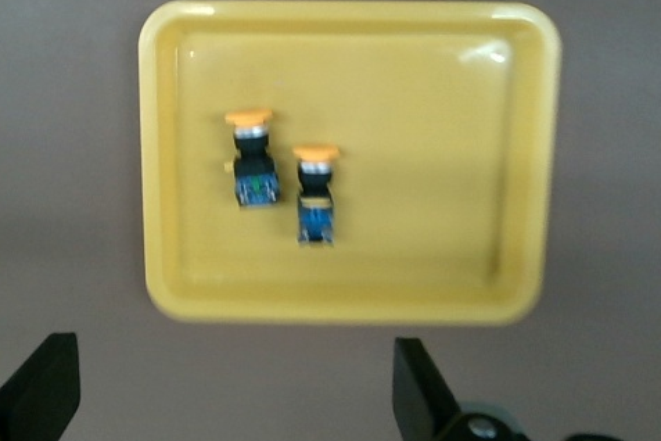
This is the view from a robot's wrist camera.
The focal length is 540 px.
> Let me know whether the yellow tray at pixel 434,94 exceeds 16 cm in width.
Yep
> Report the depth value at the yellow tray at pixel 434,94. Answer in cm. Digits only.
45.4
